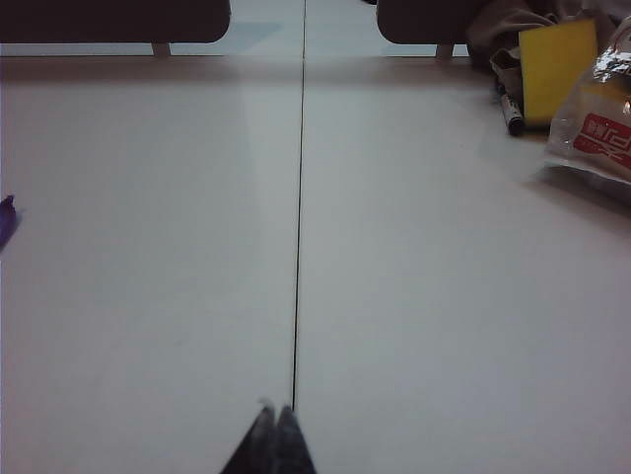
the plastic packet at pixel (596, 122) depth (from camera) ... 34.3 cm
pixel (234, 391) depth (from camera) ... 22.2 cm
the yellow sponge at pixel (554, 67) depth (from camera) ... 44.3 cm
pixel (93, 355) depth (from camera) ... 23.9 cm
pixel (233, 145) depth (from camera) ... 42.8 cm
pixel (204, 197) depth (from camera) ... 35.7 cm
